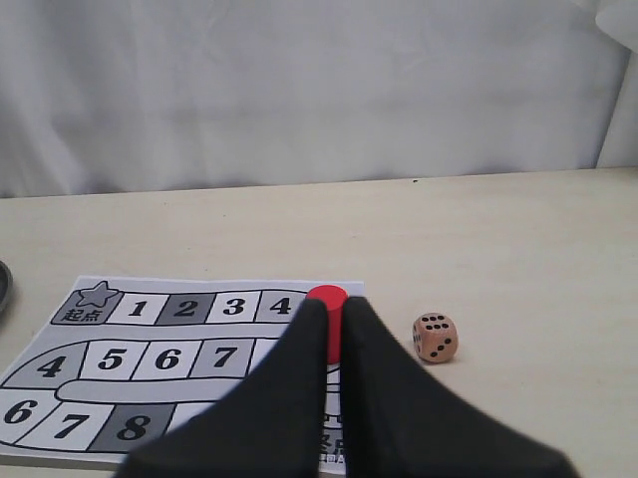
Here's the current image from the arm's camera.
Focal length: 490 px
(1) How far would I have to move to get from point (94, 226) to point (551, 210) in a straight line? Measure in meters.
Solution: Best guess: 0.581 metres.
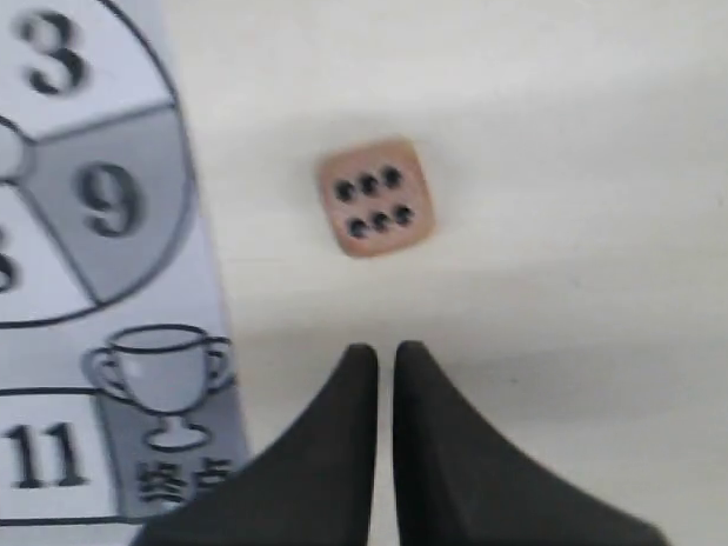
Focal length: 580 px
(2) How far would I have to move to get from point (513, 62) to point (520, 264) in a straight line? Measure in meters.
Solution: Best guess: 0.062 metres.
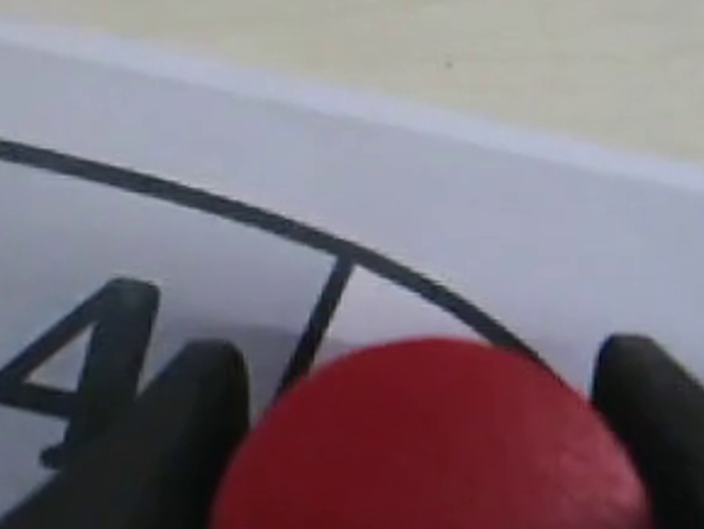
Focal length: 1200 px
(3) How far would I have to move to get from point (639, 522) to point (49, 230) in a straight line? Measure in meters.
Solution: Best guess: 0.083 metres.
